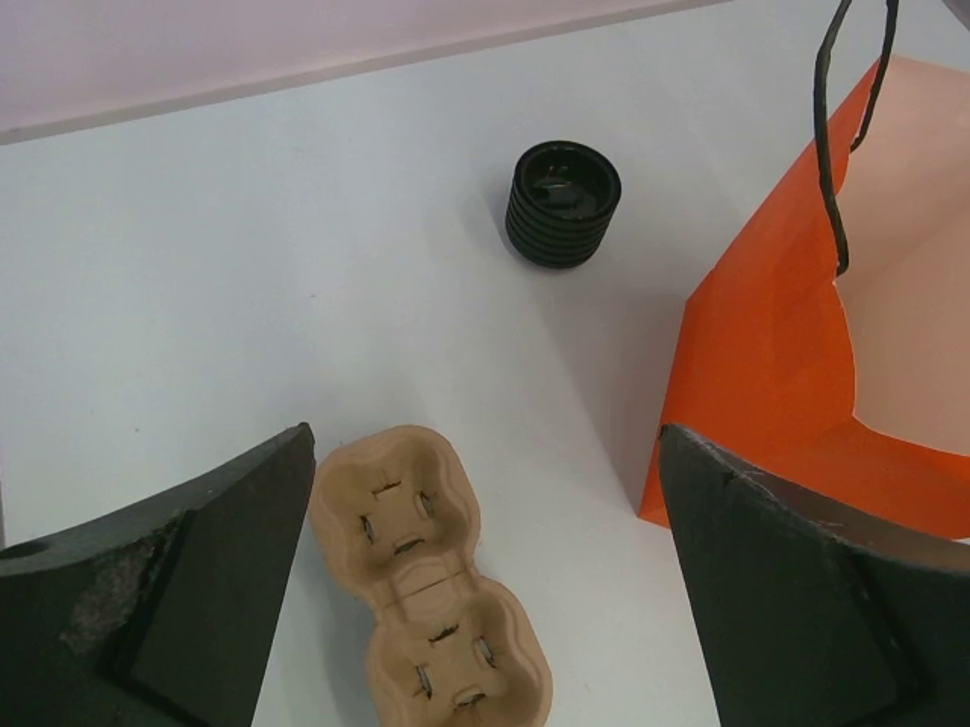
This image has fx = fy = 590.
Which way would a fan aimed from the black cup at the black bag handle push the air, left or right as seen by the camera?
Options: left | right
right
In the camera's view, which way would the black bag handle need to slide to line up with the black cup: right or left?
Options: left | right
left
